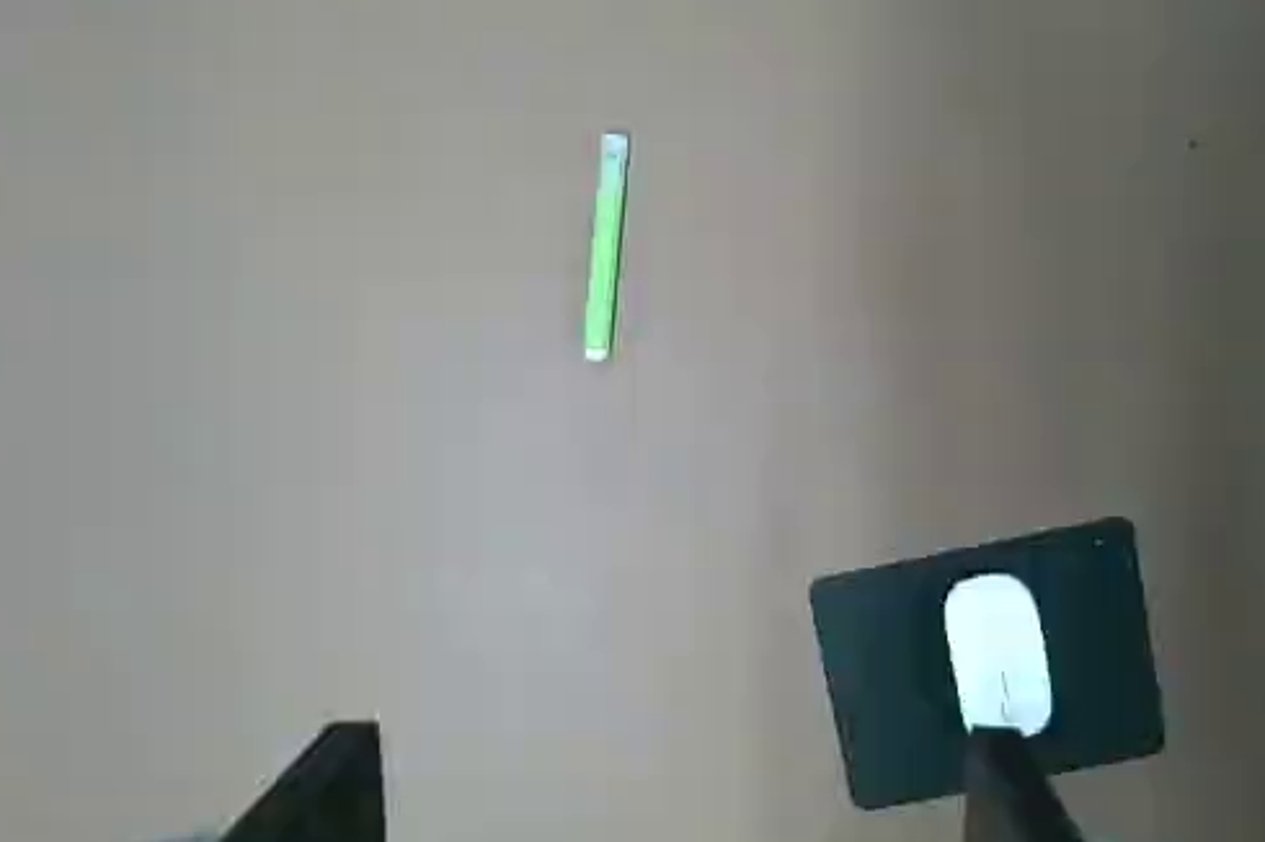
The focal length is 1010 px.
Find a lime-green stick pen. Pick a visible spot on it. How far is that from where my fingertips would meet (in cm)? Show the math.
Where the fingertips would meet: at (682, 742), depth ≈ 15.6 cm
Lime-green stick pen: at (613, 145), depth ≈ 59.1 cm
Ahead = object depth - fingertip depth = 59.1 - 15.6 = 43.5 cm
Right of the fingertips ≈ -6.4 cm
Down from the fingertips ≈ -21.1 cm
Total distance = √(ahead² + right² + down²) = √(43.5² + (-6.4)² + (-21.1)²) = 48.8 cm
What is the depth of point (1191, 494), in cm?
62.2
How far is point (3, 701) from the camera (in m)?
0.651
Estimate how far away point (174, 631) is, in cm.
64.2
